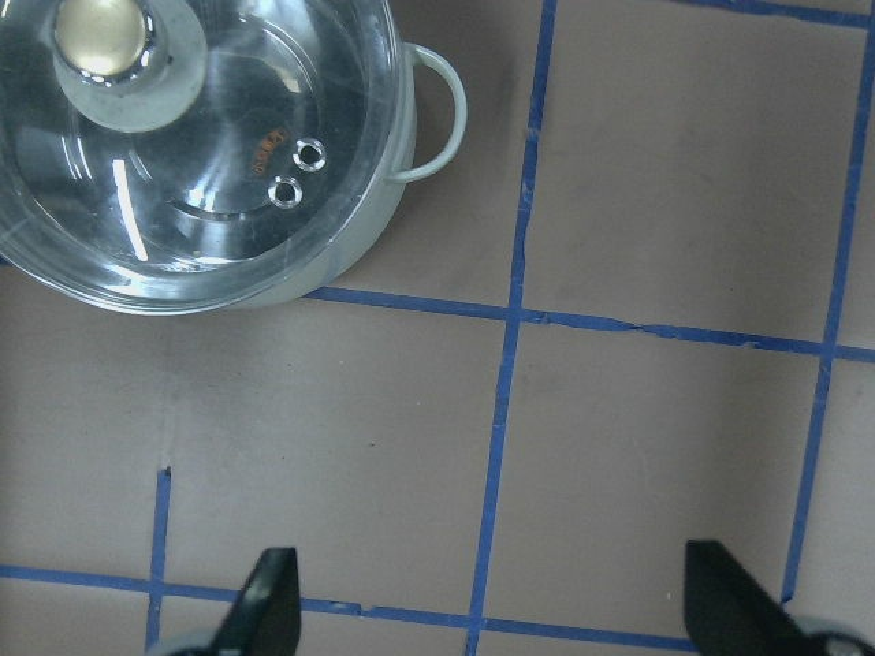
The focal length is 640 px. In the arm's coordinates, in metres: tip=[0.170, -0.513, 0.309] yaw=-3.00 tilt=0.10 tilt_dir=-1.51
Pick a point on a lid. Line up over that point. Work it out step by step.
Lid: pixel (156, 126)
Going straight down, the gripper lands at: (455, 400)
Offset right in the picture ≈ -0.138 m
Offset up in the picture ≈ 0.151 m
Picture right, in the arm's axes = (cos(yaw), sin(yaw)) = (cos(-3.00), sin(-3.00)) = (-0.990, -0.141)
Picture up, in the arm's axes = (-sin(yaw), cos(yaw)) = (0.141, -0.990)
Move = offset right * picture right + offset up * picture up = -0.138 * (-0.990, -0.141) + 0.151 * (0.141, -0.990) = (0.158, -0.130) m
Goal = tip + move = (0.170, -0.513) + (0.158, -0.130) = (0.328, -0.643) m
Length of the move = sqrt(0.158^2 + (-0.130)^2) = 0.205 m
Lined up before the move (within 0.02 m)? 0.205 >= 0.02, so no
